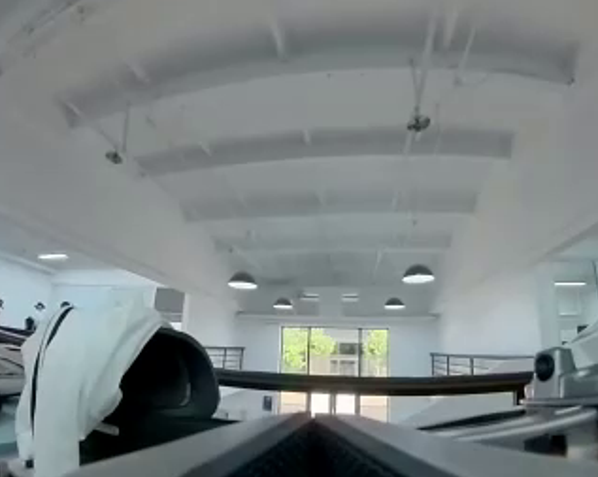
[request] Judge whether the garment lies more than 0.2 m away from the camera. Yes or no?
[reply] yes
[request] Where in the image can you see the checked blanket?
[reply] can't see any checked blanket
